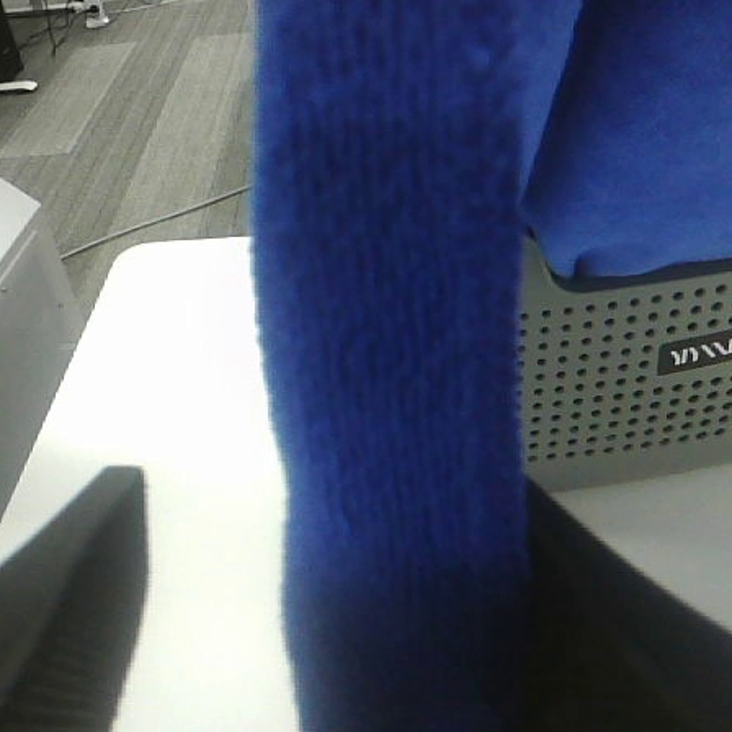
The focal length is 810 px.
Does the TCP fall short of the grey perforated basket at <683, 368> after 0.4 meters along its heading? No.
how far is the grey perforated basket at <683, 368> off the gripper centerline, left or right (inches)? right: 7.6
